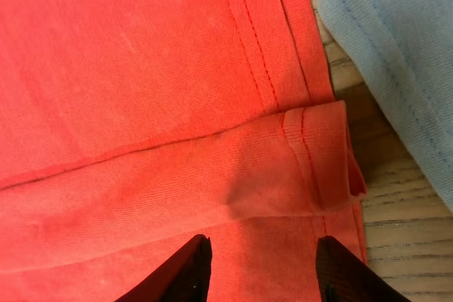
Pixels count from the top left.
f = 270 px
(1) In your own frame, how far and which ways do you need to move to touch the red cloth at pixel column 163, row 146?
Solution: The red cloth is 4.7 cm to the left, 2.0 cm up and 4.4 cm forward.
